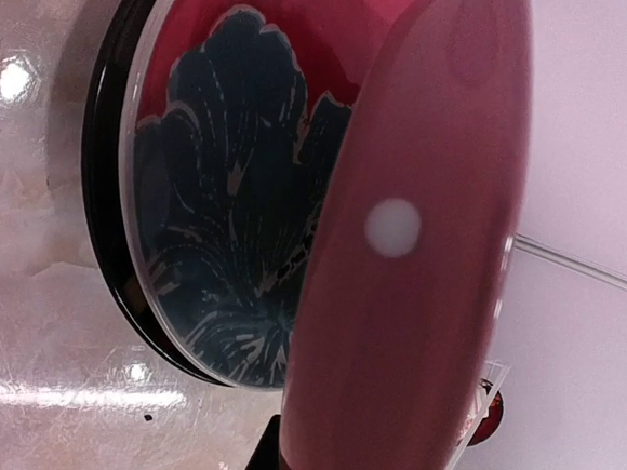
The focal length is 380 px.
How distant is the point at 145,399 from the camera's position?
0.158 meters

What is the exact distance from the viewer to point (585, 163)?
1.365 ft

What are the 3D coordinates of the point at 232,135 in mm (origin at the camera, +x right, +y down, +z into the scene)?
(-24, -30, 112)

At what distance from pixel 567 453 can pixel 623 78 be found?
882mm

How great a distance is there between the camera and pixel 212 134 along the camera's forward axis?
10.3 cm

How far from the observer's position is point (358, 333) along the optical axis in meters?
0.059

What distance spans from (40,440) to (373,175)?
16.9 centimetres

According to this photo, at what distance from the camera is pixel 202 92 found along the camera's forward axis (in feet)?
0.307

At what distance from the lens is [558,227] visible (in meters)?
0.697

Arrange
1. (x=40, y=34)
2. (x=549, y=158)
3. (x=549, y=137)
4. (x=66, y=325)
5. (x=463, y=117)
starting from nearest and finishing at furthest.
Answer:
(x=463, y=117), (x=40, y=34), (x=66, y=325), (x=549, y=137), (x=549, y=158)

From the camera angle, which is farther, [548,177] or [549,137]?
[548,177]

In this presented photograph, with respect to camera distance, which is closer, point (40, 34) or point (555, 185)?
point (40, 34)

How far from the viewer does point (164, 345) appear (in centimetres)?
10.7

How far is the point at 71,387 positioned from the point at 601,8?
396 millimetres

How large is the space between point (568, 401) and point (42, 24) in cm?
106.6

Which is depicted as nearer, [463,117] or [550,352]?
[463,117]

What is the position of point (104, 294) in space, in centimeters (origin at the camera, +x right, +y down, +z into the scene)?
(-7.9, 2.2, 12.9)

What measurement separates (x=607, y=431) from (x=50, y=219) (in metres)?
1.084

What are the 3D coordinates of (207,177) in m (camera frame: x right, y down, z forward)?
(-0.031, -0.017, 0.107)

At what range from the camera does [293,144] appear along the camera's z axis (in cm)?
13.6

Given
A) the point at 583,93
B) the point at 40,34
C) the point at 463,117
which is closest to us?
the point at 463,117

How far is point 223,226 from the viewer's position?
4.69 inches

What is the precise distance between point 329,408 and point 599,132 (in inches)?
17.63
